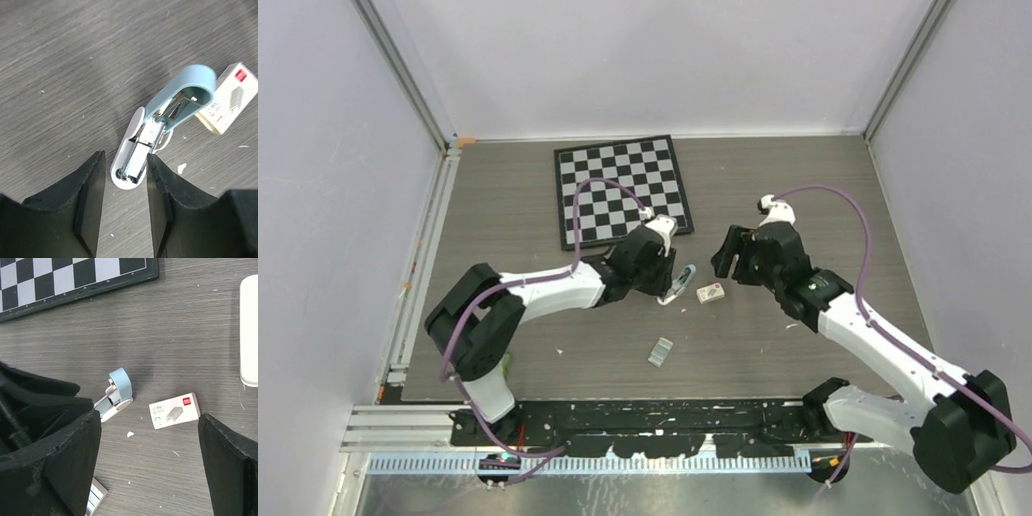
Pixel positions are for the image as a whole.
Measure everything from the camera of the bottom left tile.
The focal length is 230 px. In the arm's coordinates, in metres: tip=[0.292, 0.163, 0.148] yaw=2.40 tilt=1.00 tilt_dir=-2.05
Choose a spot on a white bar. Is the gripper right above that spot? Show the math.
White bar: pixel (257, 331)
Spot straight below the gripper: (189, 413)
Offset right in the image ≈ 0.070 m
Offset up in the image ≈ 0.075 m
Image right, in the arm's axes = (cos(yaw), sin(yaw)) = (cos(2.40), sin(2.40)) = (-0.737, 0.675)
Image up, in the arm's axes = (-sin(yaw), cos(yaw)) = (-0.675, -0.737)
Move = offset right * image right + offset up * image up = 0.070 * (-0.737, 0.675) + 0.075 * (-0.675, -0.737) = (-0.102, -0.008) m
Goal = tip + move = (0.292, 0.163) + (-0.102, -0.008) = (0.190, 0.155) m
Distance to move = sqrt((-0.102)^2 + (-0.008)^2) = 0.102 m
Lined up (within 0.02 m)? 0.102 >= 0.02, so no
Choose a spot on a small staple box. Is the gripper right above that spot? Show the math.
Small staple box: pixel (174, 411)
Spot straight below the gripper: (189, 413)
Offset right in the image ≈ -0.018 m
Offset up in the image ≈ 0.003 m
Image right, in the arm's axes = (cos(yaw), sin(yaw)) = (cos(2.40), sin(2.40)) = (-0.737, 0.675)
Image up, in the arm's axes = (-sin(yaw), cos(yaw)) = (-0.675, -0.737)
Move = offset right * image right + offset up * image up = -0.018 * (-0.737, 0.675) + 0.003 * (-0.675, -0.737) = (0.011, -0.014) m
Goal = tip + move = (0.292, 0.163) + (0.011, -0.014) = (0.303, 0.149) m
Distance to move = sqrt(0.011^2 + (-0.014)^2) = 0.018 m
Lined up (within 0.02 m)? 0.018 < 0.02, so yes
